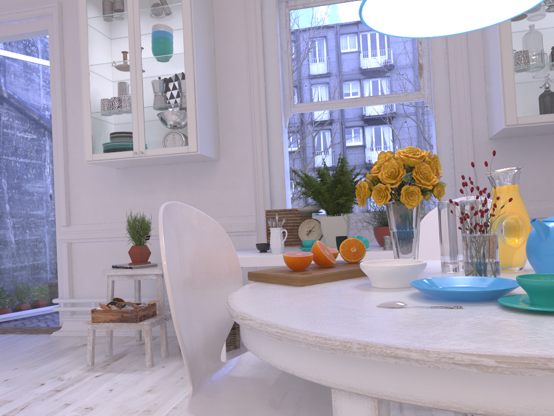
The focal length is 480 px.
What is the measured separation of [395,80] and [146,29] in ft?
5.58

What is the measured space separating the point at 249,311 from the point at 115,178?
301cm

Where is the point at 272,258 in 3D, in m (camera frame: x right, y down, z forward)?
(-0.02, 0.24, 2.30)

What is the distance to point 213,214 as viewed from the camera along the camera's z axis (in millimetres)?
3433

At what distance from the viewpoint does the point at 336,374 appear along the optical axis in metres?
0.66

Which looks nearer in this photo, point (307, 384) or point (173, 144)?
point (307, 384)

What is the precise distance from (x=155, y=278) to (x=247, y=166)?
101 centimetres

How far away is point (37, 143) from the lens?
4.54 m

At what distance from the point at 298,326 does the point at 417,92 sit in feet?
9.49

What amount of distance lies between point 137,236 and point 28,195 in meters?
2.05

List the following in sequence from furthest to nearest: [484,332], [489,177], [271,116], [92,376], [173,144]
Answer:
[271,116] → [173,144] → [92,376] → [489,177] → [484,332]

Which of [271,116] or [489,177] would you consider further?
[271,116]

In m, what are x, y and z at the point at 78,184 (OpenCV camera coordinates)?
(-1.52, -0.18, 3.67)

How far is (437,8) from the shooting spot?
66.4 inches

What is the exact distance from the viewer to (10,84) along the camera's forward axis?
4.37m

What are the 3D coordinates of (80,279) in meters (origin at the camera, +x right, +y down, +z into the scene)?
(-1.50, 0.54, 3.66)

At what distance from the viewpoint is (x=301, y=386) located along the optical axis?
3.37 ft

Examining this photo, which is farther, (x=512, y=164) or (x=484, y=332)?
(x=512, y=164)

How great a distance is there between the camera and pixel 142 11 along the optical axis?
3140mm

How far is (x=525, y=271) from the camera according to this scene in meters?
1.20

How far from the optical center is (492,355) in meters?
0.53

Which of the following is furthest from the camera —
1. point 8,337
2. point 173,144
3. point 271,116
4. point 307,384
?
point 8,337

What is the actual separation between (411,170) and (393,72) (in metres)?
2.26
